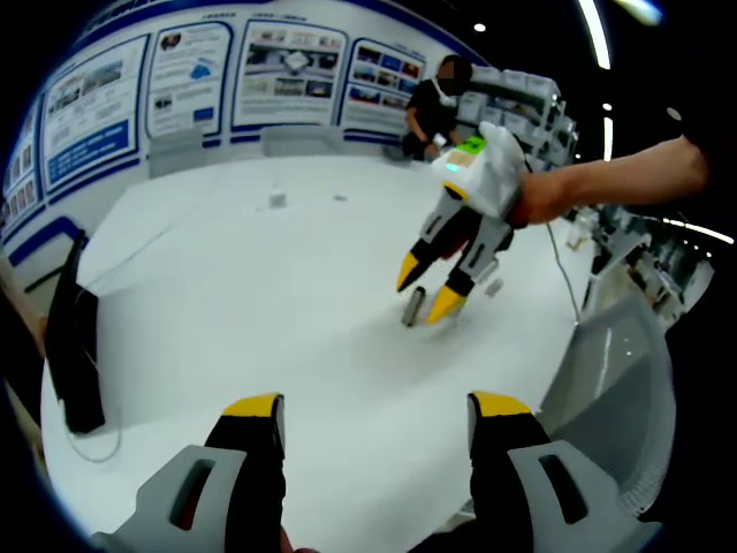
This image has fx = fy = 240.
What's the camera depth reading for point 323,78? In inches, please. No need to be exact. About 63 inches from the camera.
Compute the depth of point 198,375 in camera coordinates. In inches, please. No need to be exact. The camera is 7 inches from point 198,375.
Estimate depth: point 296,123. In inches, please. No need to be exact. Roughly 71 inches from the viewpoint.
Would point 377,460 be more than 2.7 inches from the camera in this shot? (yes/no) Yes.
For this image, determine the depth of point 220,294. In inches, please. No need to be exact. Maybe 11 inches.
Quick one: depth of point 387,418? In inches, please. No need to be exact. The depth is 8 inches.
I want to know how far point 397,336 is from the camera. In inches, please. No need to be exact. 11 inches from the camera.
